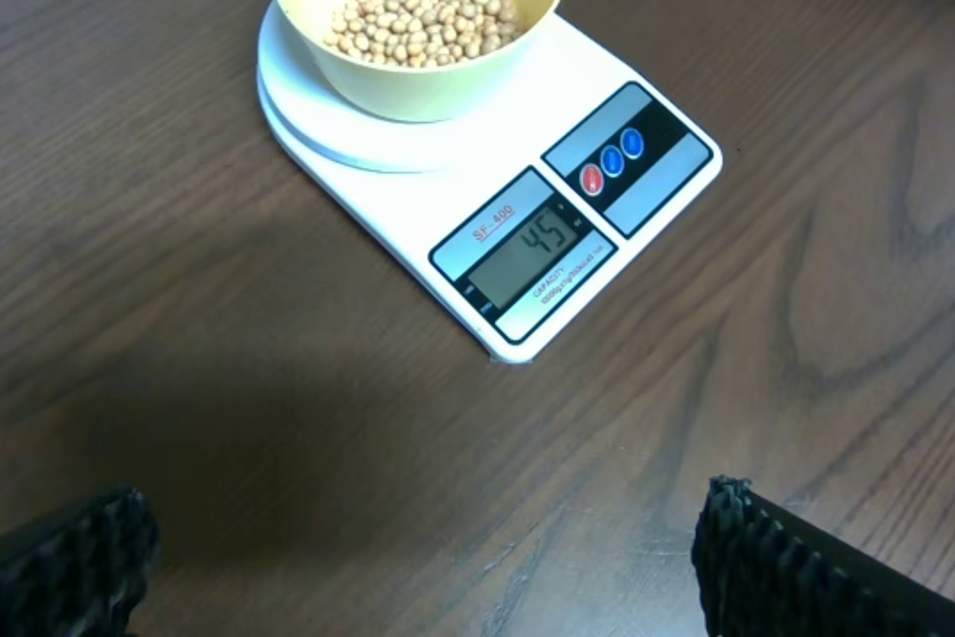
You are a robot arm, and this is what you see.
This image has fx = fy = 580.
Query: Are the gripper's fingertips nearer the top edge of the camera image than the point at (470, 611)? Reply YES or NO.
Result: YES
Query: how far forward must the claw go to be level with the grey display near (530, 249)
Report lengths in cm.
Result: 16.9 cm
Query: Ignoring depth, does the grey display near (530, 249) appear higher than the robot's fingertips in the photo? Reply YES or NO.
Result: YES
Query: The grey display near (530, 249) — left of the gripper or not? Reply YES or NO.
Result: NO
